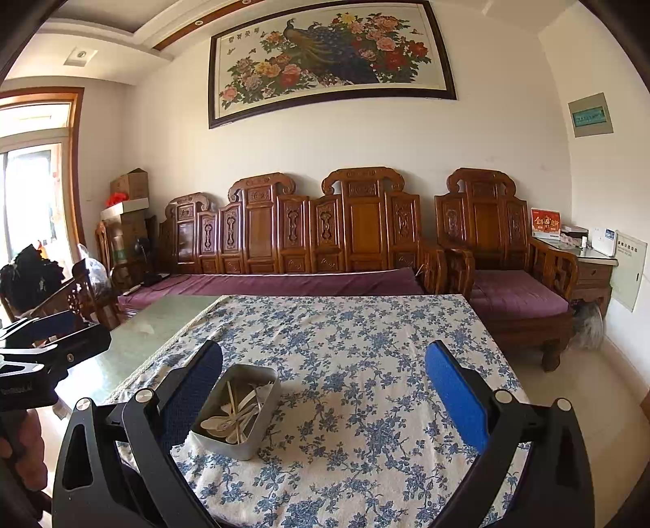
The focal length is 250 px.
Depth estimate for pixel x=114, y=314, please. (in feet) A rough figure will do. Estimated at 5 ft.
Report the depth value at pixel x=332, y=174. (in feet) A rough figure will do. It's roughly 5 ft from the lens.
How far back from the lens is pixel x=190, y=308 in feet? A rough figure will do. I'd say 3 ft.
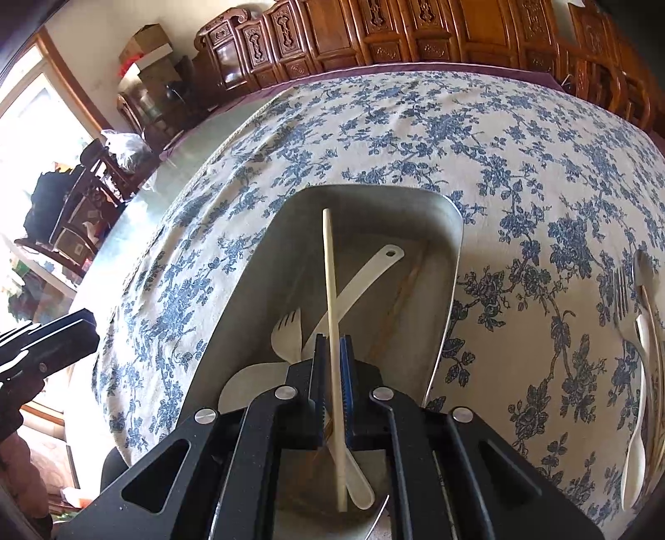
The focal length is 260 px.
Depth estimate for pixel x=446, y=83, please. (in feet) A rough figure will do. Estimated at 1 ft.
